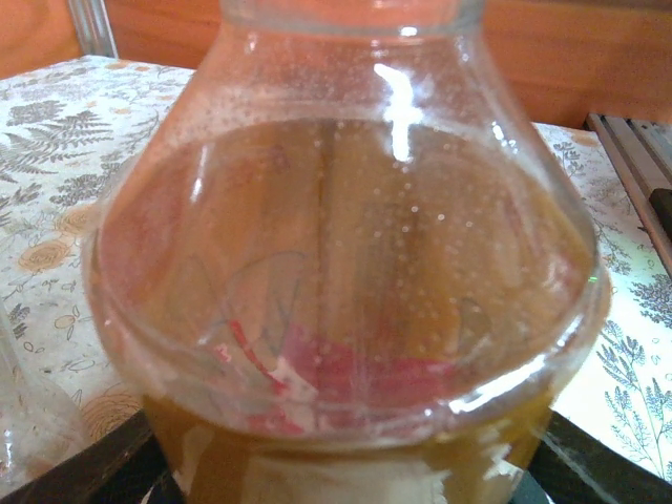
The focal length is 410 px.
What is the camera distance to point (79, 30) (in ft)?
2.047

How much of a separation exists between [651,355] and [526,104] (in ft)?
1.304

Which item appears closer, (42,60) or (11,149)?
(11,149)

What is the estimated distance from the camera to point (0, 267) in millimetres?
239

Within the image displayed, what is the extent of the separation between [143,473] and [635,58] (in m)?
0.607

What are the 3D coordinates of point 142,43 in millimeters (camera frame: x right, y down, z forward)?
(-297, -317, 620)

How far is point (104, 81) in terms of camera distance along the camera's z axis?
51.7cm

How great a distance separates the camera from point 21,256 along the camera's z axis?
0.248 metres

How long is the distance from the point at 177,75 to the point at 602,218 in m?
0.525

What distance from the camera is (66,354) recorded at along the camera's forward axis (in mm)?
195

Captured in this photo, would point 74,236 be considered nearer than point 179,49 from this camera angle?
Yes

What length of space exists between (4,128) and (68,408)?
0.350 m

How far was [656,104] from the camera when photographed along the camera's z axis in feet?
1.603

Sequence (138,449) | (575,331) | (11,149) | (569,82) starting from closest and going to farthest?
(138,449) → (575,331) → (11,149) → (569,82)

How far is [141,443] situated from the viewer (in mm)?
65

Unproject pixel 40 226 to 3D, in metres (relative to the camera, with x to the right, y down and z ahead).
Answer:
(-0.199, -0.017, 0.272)

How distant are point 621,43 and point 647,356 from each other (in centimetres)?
41.5

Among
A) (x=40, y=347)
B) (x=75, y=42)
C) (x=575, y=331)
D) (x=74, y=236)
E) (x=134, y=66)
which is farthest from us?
(x=75, y=42)

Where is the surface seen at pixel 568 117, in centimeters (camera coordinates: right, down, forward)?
(29.6, -17.1, 51.9)

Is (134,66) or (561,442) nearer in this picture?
(561,442)

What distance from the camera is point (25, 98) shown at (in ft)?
1.497

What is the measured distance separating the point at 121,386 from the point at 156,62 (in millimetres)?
598

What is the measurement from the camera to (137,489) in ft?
0.210
